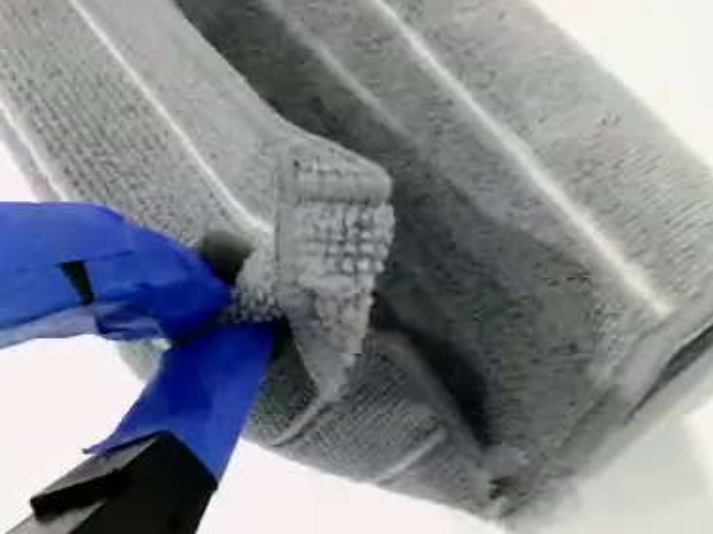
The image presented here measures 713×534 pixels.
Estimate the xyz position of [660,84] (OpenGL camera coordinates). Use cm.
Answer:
(6.1, 3.6, -17.3)

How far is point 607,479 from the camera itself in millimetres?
191

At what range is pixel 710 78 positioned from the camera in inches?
6.54

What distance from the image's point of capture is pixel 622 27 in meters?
0.176

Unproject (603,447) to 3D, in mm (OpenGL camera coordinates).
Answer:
(53, -39, -190)

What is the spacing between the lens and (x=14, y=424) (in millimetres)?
349

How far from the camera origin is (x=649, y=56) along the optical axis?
0.569ft

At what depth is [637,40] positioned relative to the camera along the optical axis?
0.573 feet

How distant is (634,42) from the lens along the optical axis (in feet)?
0.575

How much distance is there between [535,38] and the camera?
0.559 ft

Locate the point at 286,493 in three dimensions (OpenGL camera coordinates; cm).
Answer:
(-2.1, -6.8, -26.3)

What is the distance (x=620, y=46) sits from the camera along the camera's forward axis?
0.177m
